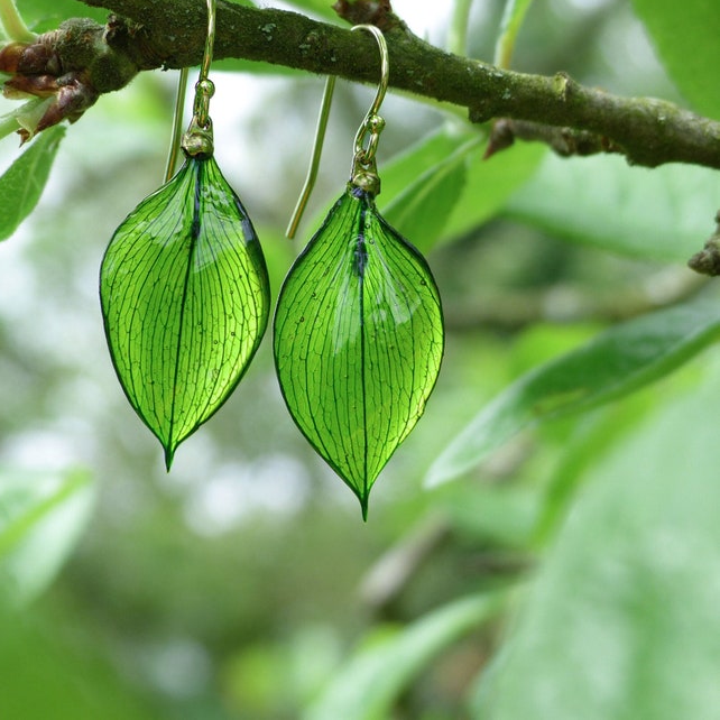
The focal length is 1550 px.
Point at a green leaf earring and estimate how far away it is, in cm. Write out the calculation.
Pixel: (358, 321)
Edges: (361, 25), (361, 513)
Apparent size = 513 - 25 = 488 px
Actual size ≈ 4.6 cm
Distance from the camera = focal length · actual size / apparent size = 1550 · 4.6 / 488 = 14.6 cm
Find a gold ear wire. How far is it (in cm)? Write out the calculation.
Pixel: (362, 137)
Edges: (293, 236), (385, 38)
Apparent size = √((385 - 293)² + (236 - 38)²) = 218 px
Actual size ≈ 2.1 cm
Distance from the camera = focal length · actual size / apparent size = 1550 · 2.1 / 218 = 14.9 cm
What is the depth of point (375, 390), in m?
0.146
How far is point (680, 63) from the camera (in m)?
0.197
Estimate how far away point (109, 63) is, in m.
0.147
